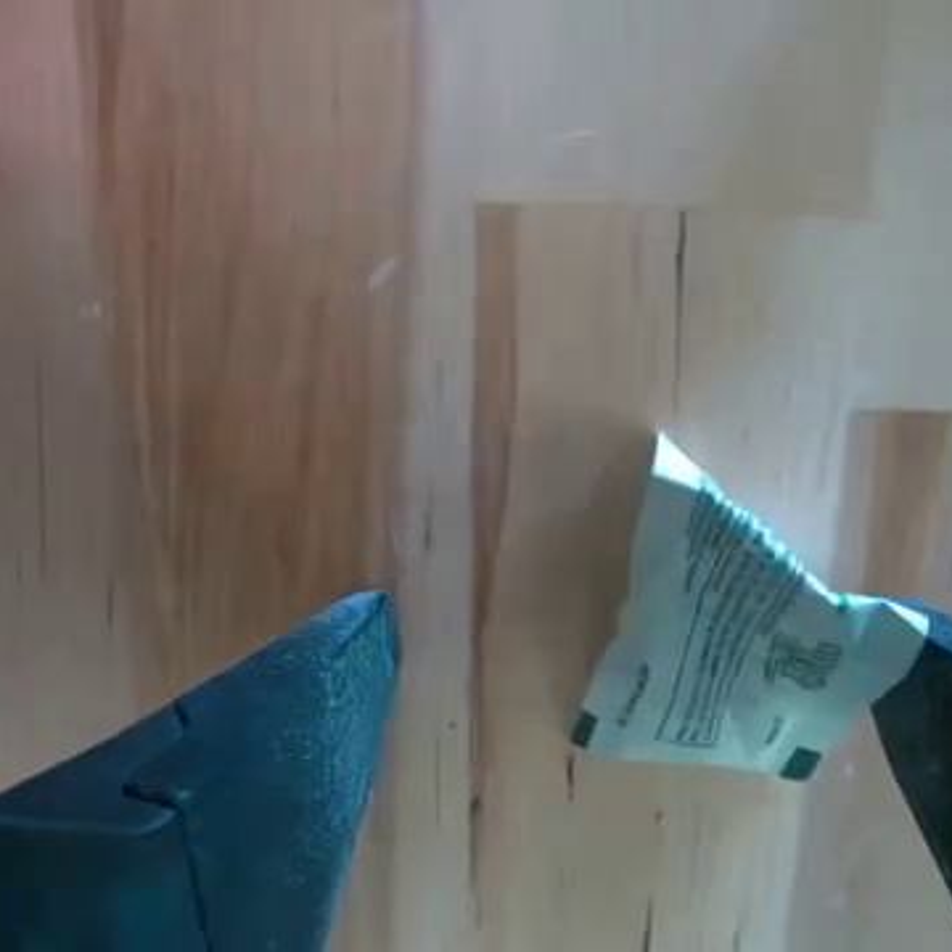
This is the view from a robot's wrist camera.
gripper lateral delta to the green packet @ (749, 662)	Right: 0.012 metres
